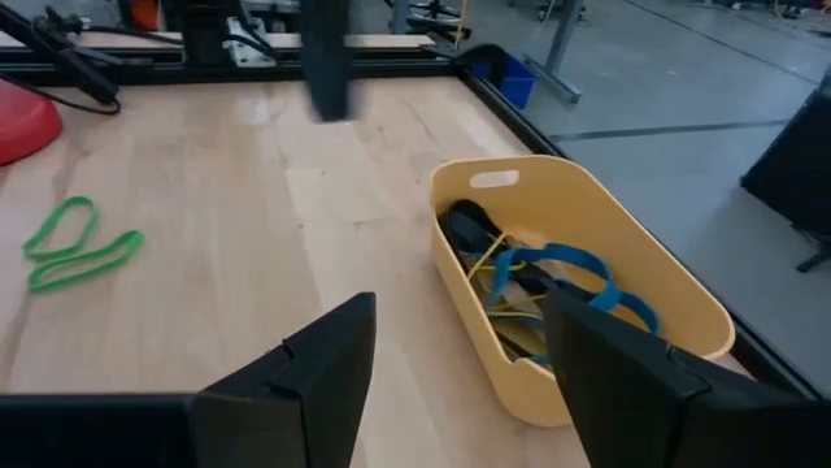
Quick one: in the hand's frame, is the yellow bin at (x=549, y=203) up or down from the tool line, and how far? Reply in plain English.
In the gripper frame, the vertical correction needed to align with the yellow bin at (x=549, y=203) is 0.049 meters down.
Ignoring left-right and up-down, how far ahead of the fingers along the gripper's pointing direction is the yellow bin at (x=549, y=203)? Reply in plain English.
Depth-wise, along the approach, the yellow bin at (x=549, y=203) lies in front of the fingers by 0.272 meters.
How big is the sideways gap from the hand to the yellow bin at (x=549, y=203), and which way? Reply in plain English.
Centering the tool tip on the yellow bin at (x=549, y=203) calls for a sideways translation of 0.108 meters to the right.
